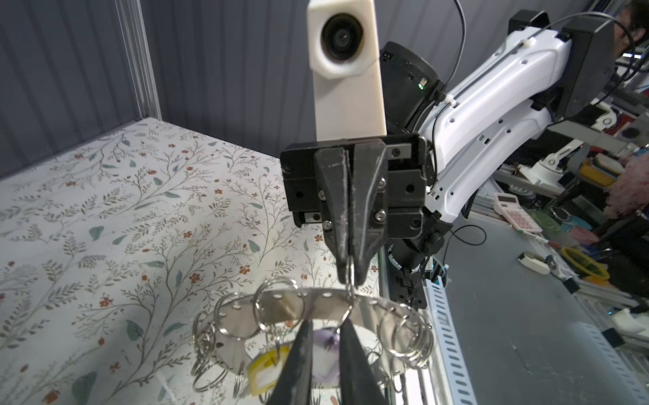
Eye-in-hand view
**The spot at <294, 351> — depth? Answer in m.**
0.075

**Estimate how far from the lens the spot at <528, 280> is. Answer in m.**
0.564

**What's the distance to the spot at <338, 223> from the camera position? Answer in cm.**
10.6

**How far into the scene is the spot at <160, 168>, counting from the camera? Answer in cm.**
52.6

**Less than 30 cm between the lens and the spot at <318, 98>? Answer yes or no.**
yes

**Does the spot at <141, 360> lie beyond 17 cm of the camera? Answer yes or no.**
yes

